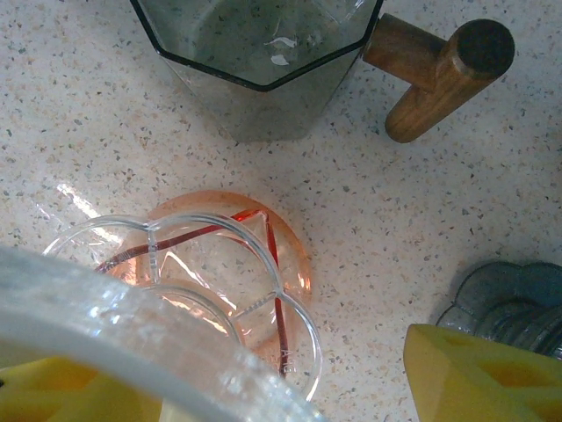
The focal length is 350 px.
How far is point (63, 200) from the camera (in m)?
0.19
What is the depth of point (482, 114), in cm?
19.5
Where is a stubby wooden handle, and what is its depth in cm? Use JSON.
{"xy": [448, 72], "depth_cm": 10.7}
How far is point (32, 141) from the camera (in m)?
0.19
